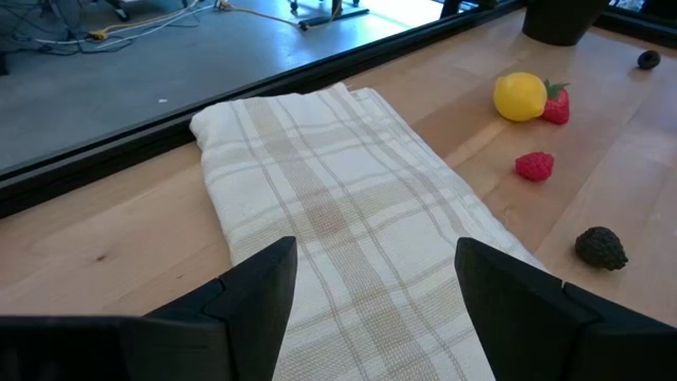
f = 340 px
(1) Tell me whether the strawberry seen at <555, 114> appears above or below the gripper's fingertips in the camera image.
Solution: above
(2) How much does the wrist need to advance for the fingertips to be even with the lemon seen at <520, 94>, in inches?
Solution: approximately 9.4 inches
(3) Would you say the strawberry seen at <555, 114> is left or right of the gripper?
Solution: right
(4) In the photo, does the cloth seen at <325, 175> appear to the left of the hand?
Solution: yes
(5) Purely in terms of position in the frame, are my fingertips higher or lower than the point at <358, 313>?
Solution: higher
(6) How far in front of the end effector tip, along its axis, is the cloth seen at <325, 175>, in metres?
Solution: approximately 0.134 metres
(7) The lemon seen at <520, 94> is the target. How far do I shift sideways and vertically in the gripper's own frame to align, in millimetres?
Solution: right 158 millimetres; up 33 millimetres
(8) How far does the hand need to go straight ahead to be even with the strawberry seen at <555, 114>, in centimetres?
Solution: approximately 24.6 centimetres
